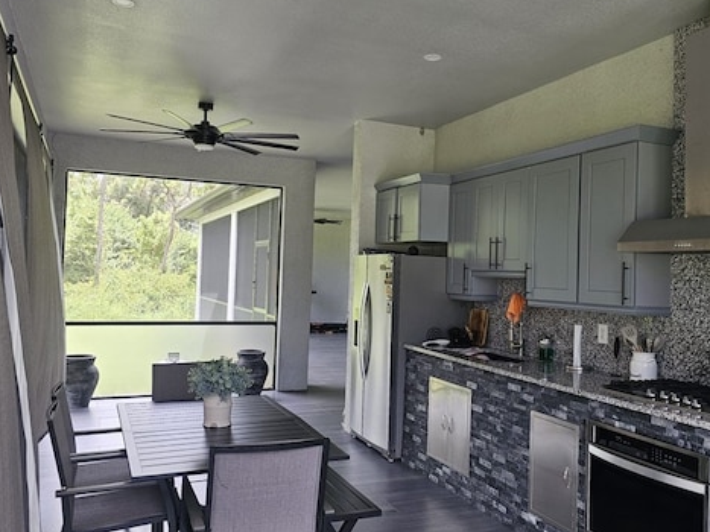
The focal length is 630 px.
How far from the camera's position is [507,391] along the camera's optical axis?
4.13 m

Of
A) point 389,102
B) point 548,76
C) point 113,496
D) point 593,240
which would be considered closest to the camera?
point 113,496

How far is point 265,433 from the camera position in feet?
10.7

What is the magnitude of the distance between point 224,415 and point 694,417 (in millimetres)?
2270

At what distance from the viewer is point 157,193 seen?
7.92 meters

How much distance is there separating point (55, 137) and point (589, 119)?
582cm

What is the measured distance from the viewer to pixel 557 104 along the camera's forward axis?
4.81 metres

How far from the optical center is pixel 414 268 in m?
5.51

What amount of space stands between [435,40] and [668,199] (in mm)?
1762

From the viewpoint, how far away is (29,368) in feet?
12.0

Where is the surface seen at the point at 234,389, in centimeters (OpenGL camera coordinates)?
(-61, -63, -328)

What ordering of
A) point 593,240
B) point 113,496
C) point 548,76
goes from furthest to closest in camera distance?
1. point 548,76
2. point 593,240
3. point 113,496

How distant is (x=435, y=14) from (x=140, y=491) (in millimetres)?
3060

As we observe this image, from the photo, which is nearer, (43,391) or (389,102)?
(43,391)

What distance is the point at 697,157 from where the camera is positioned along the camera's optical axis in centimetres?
331

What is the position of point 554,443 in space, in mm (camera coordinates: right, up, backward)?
(1158, -1026, -3679)

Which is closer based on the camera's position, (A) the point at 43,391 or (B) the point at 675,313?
(B) the point at 675,313

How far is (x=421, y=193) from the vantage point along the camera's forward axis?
18.3ft

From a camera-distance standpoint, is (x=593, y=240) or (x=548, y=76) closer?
(x=593, y=240)

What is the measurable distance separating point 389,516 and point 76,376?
14.4ft

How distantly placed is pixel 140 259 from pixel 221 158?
1.59 metres

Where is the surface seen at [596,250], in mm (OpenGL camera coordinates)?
(1507, 101, -3898)

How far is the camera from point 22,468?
230 centimetres
